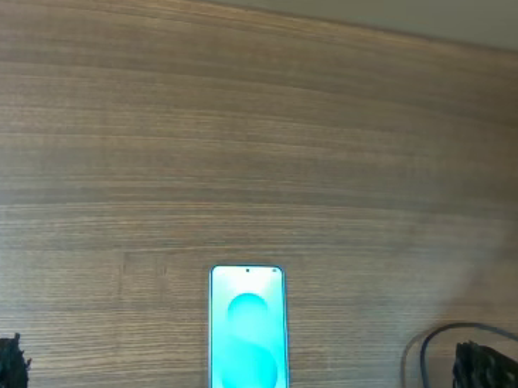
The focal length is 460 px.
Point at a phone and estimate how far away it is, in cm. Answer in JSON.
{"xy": [249, 329], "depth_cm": 41.1}
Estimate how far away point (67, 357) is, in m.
0.374
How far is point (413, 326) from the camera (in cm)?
46.4
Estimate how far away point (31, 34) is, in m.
0.448
